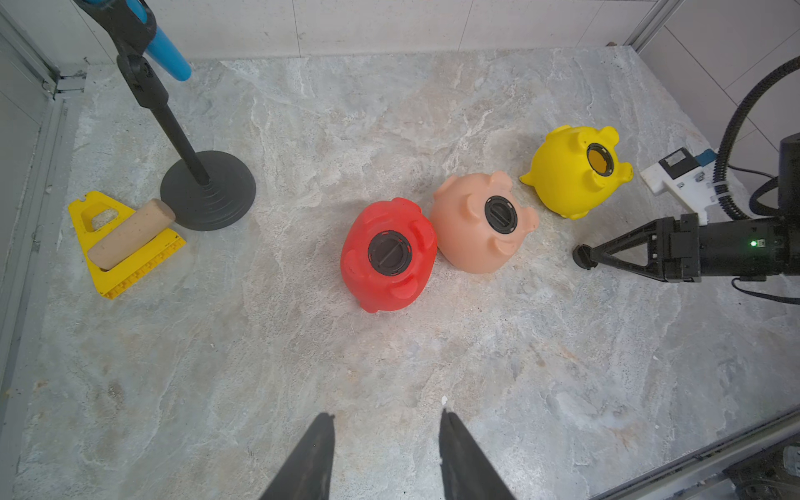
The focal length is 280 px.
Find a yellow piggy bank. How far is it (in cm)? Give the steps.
Position in the image: (576, 174)
Opposite edges: (550, 132), (603, 200)
Apparent size = √((603 - 550)² + (200 - 132)²) = 86 px
True size ≈ 11.4 cm
Depth = focal length · true size / apparent size = 280 · 11.4 / 86 = 37.1 cm
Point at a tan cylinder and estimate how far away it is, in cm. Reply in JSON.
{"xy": [151, 219], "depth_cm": 30.7}
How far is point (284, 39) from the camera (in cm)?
48.7
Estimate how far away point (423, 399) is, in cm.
31.3
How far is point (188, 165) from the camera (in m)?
0.321
